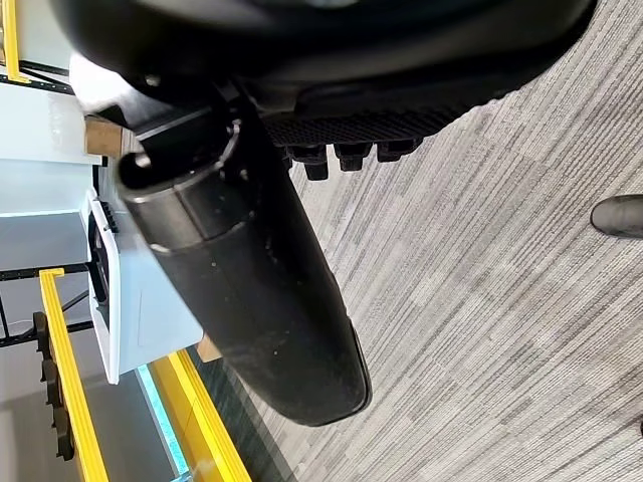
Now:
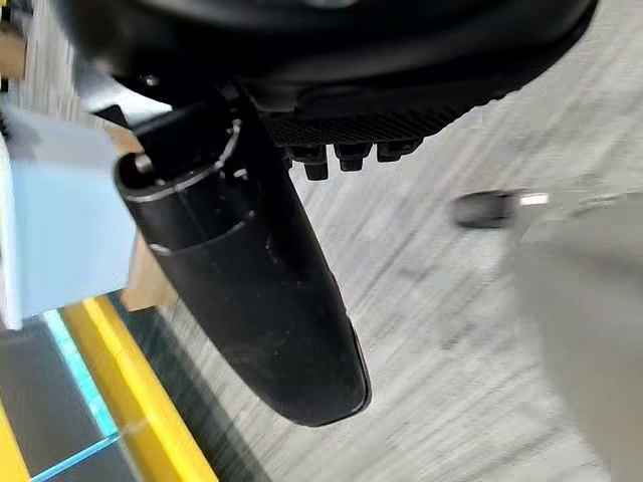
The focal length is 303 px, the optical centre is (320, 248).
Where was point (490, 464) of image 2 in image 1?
out of view
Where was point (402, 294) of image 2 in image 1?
[460, 369]
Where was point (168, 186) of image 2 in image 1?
on the gripper
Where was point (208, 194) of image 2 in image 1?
on the gripper
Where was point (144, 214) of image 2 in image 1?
on the gripper
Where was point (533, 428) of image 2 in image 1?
out of view
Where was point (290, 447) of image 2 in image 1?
out of view
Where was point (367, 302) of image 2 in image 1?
[423, 373]
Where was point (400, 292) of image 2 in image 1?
[458, 367]
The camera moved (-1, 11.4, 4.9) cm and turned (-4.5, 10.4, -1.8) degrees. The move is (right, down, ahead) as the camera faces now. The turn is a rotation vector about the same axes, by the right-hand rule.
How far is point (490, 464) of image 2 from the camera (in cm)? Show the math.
Match in image 1: out of view, so can't triangulate
Depth by eye ≈ 61.8 cm
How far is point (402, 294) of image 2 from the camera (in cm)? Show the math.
Match in image 1: (460, 369)
Lens distortion: small
With the camera's turn undone = (460, 369) rotated by (4.5, -10.4, 1.8) degrees = (392, 339)
Parallax in y = 339 − 294 = 45 px
Pixels from centre = 339 − 248 = 91 px
Depth = (focal length × move down − pixels from centre × move ahead) / parallax = (303 × 11.4 − 91 × 4.9) / 45 = (3454.2 − 445.9) / 45 = 3008.3 / 45 = 66.9 cm
